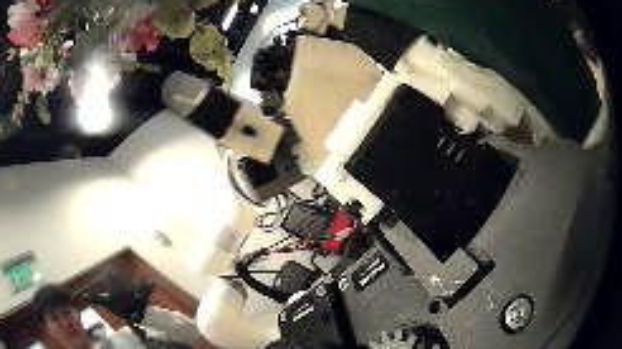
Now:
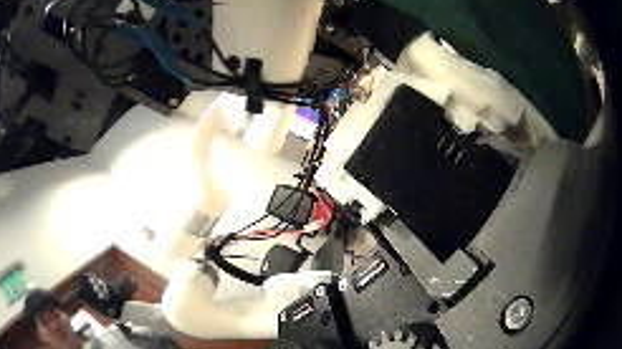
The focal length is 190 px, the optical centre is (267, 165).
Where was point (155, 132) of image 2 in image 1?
[180, 141]
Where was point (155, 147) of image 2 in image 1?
[178, 156]
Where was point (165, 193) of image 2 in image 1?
[185, 201]
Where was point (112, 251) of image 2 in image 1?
[126, 253]
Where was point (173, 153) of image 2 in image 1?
[195, 163]
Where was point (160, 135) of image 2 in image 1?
[185, 144]
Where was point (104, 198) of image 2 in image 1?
[125, 201]
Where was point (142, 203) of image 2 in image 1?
[162, 209]
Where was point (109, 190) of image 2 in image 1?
[130, 194]
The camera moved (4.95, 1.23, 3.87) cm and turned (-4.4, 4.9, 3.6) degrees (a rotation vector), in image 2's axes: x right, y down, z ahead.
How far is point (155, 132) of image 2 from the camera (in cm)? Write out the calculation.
Match in image 1: (180, 141)
Lens distortion: too large to triangulate
Depth by eye ≈ 236.8 cm
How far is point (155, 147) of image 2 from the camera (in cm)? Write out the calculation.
Match in image 1: (178, 156)
Lens distortion: too large to triangulate
Depth by eye ≈ 222.2 cm
